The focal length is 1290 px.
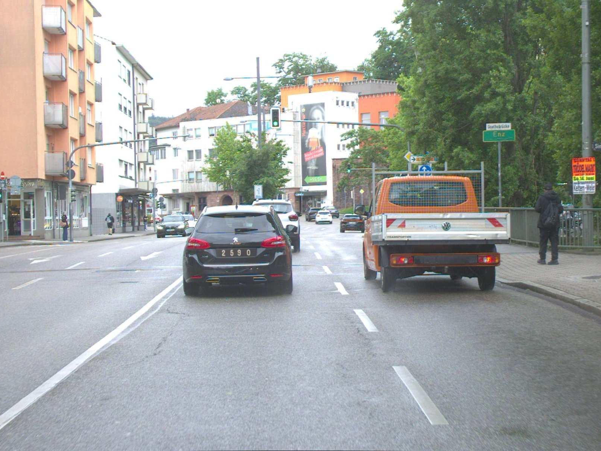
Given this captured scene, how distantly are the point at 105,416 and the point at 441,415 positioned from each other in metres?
2.41

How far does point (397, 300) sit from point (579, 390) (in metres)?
8.42

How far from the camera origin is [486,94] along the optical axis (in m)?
61.9

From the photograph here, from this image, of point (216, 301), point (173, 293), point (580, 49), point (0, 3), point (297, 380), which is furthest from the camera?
point (0, 3)

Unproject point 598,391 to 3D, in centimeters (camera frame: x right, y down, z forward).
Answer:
(239, 132, 1036)

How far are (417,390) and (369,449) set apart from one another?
237 centimetres

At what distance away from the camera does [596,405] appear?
31.5 feet

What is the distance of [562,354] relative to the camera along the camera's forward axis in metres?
12.5

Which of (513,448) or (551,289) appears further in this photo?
(551,289)

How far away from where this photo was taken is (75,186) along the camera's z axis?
258ft

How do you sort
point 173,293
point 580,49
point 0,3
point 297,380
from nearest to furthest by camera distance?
1. point 297,380
2. point 173,293
3. point 580,49
4. point 0,3

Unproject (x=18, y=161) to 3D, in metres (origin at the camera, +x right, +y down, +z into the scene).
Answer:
(-16.14, -3.67, 73.67)

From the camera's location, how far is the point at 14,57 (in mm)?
73575

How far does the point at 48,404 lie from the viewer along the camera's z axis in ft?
31.7

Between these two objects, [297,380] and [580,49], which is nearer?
[297,380]

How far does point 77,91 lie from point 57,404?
70.9m

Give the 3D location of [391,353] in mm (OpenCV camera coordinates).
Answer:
(897, 1255, 12751)

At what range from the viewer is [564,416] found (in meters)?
9.14

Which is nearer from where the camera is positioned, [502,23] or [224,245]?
[224,245]

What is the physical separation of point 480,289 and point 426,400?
11014 mm

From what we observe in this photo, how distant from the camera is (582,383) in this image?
10.6 meters

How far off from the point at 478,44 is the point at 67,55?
26748mm

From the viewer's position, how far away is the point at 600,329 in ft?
48.6
